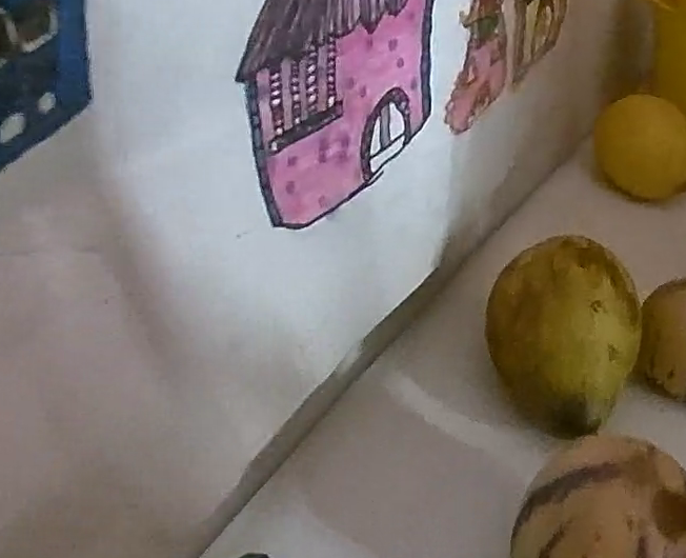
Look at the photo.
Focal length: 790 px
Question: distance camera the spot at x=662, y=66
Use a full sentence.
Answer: The range from the camera to the spot at x=662, y=66 is 17.3 inches.

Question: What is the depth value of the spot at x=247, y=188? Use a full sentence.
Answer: The estimated depth of the spot at x=247, y=188 from the camera is 6.9 inches.

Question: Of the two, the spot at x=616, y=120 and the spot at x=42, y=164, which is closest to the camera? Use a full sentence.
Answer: Between the spot at x=616, y=120 and the spot at x=42, y=164, the one that comes first in depth is the spot at x=42, y=164.

